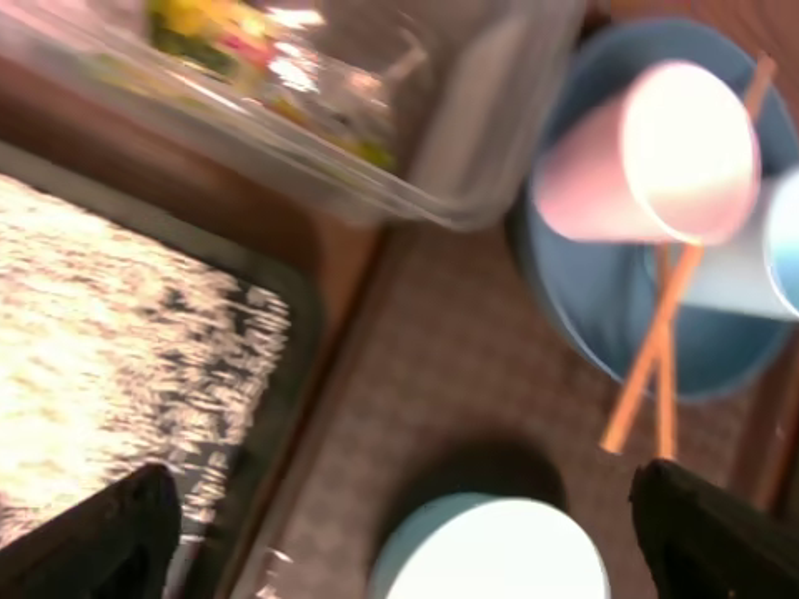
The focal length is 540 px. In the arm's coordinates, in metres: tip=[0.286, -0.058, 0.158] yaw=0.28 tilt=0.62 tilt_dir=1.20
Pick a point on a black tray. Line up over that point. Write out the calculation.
Black tray: pixel (215, 564)
Where the gripper would land: (257, 380)
Offset right in the image: about -0.017 m
Offset up in the image: about -0.080 m
Image right, in the arm's axes = (cos(yaw), sin(yaw)) = (cos(0.28), sin(0.28)) = (0.961, 0.276)
Image up, in the arm's axes = (-sin(yaw), cos(yaw)) = (-0.276, 0.961)
Move = offset right * image right + offset up * image up = -0.017 * (0.961, 0.276) + (-0.080) * (-0.276, 0.961) = (0.006, -0.082) m
Target = tip + move = (0.286, -0.058) + (0.006, -0.082) = (0.292, -0.140) m
Length of the move = sqrt(0.006^2 + (-0.082)^2) = 0.082 m
Already lined up (within 0.02 m)? 0.082 >= 0.02, so no
